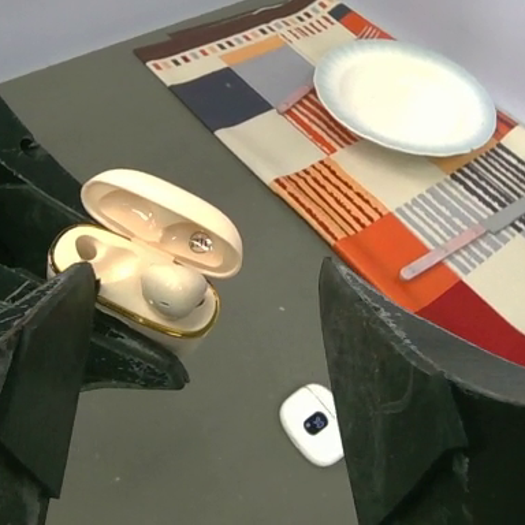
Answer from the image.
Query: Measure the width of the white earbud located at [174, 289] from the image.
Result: 1.9 cm
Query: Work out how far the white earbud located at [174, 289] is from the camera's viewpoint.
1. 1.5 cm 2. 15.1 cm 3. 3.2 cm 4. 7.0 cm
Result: 2
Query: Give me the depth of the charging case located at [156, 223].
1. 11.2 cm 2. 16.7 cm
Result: 2
